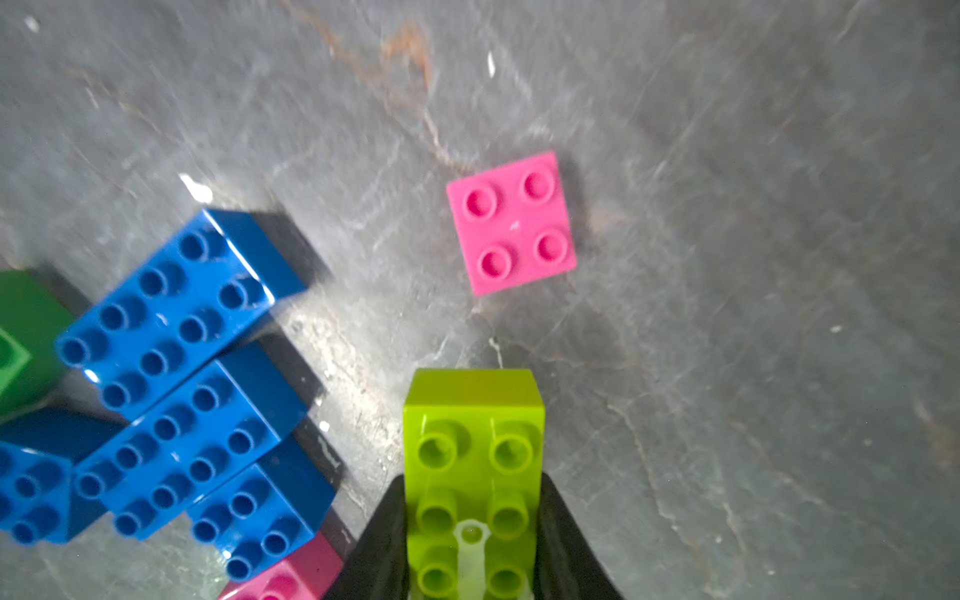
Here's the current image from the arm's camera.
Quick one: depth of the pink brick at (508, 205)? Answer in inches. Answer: 3.8in, roughly.
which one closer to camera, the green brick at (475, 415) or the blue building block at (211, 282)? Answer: Pretty sure it's the green brick.
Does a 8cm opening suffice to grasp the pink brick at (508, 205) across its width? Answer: yes
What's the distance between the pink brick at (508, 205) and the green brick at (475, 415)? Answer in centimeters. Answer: Around 5.5cm, point to point.
